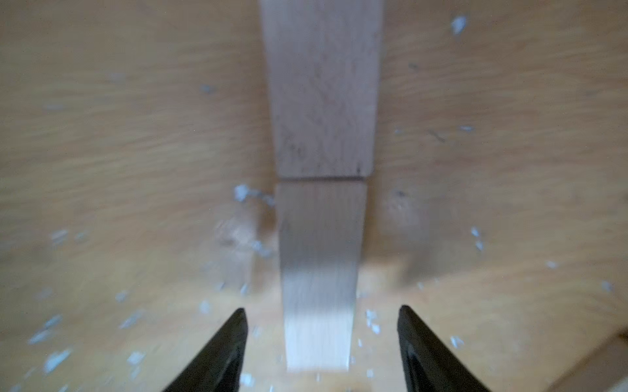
Seen from the wrist camera, the narrow pale plank at column 330, row 264 is offset from the fingertips by 0.4 cm right.
The narrow pale plank at column 330, row 264 sits 8.4 cm from the camera.
In the gripper frame, the vertical correction needed to align with the narrow pale plank at column 330, row 264 is 2.8 cm up.
